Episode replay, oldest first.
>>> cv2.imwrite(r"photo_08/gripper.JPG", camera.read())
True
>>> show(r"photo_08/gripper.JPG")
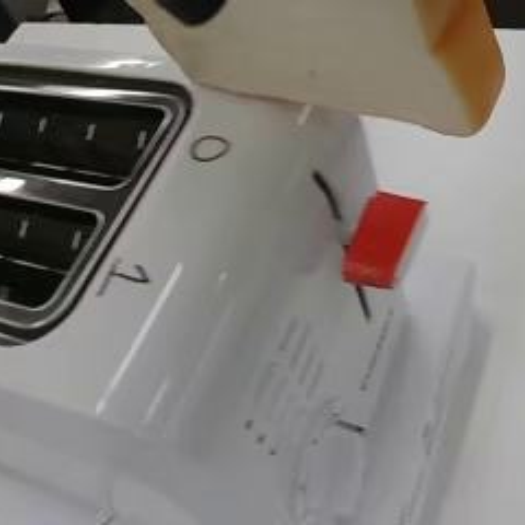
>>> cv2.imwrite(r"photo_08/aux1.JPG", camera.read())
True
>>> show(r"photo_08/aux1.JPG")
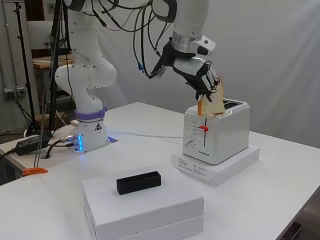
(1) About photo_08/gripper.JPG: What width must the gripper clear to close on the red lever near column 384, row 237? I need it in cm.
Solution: 2.0 centimeters
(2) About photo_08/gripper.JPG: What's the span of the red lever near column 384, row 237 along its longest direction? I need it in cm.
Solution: 3.5 centimeters
